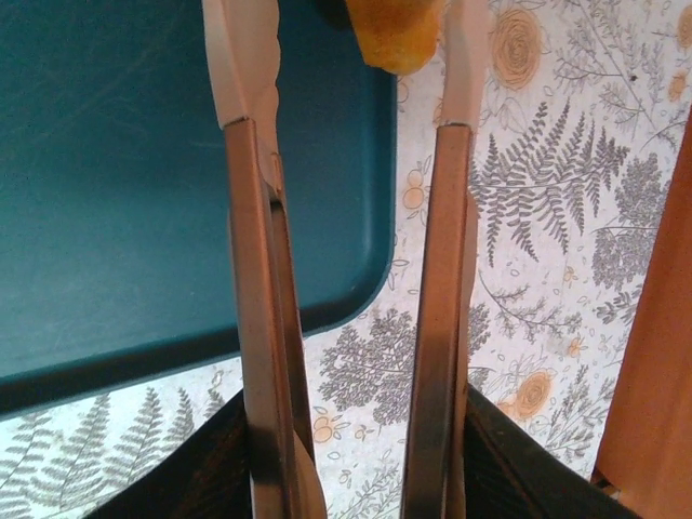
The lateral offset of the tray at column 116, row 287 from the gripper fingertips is 9 cm left.
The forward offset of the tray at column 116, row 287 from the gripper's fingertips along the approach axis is 6 cm.
